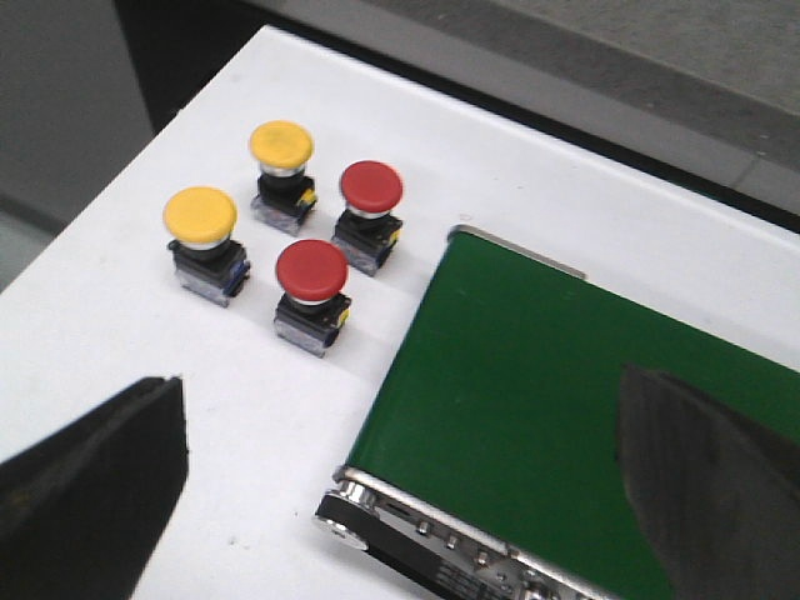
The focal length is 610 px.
Input: Measuring distance in pixels from the image's bottom edge, which of the red button located at (313, 268) or the yellow button located at (281, 144) is closer?
Output: the red button
Input: If the picture were flipped upside down, would the yellow button located at (281, 144) be below the red button located at (313, 268)?
Output: yes
